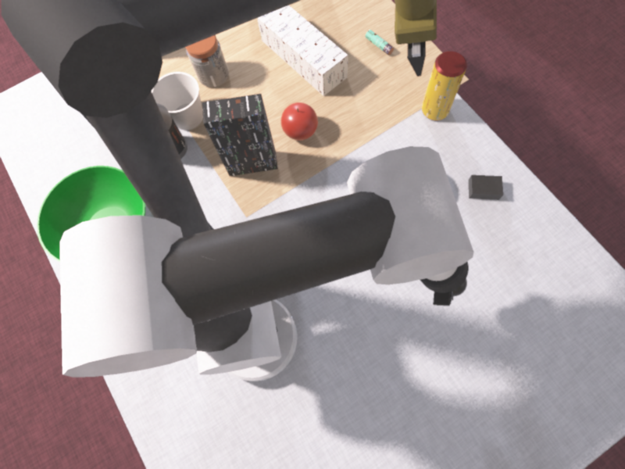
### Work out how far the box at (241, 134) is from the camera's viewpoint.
Roughly 28.7 inches.

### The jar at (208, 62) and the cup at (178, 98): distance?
Roughly 3.8 inches.

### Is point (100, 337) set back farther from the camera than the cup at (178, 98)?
No.

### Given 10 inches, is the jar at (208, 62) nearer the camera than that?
No.

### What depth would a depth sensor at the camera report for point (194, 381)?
Roughly 28.9 inches.

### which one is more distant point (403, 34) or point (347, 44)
Point (347, 44).

